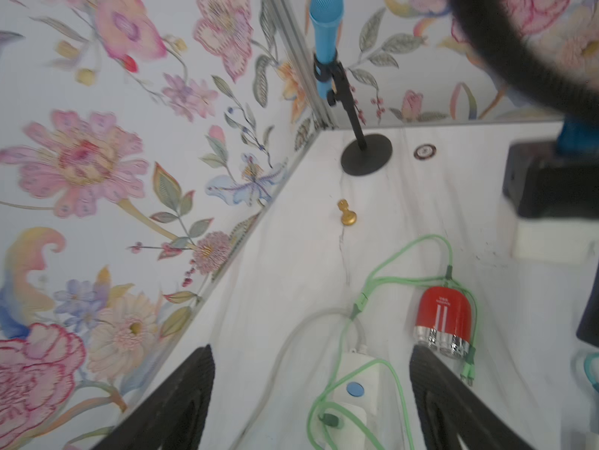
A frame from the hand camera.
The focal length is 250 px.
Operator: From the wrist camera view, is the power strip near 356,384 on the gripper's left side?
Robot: No.
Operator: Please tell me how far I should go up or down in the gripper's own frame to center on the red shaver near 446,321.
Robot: 13.5 centimeters down.
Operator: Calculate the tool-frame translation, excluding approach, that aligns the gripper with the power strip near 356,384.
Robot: 4.9 centimeters right, 19.3 centimeters down.
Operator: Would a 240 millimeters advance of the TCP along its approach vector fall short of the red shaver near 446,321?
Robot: No.
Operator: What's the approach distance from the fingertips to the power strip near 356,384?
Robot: 11.1 centimeters.
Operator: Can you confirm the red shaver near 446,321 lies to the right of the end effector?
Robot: Yes.
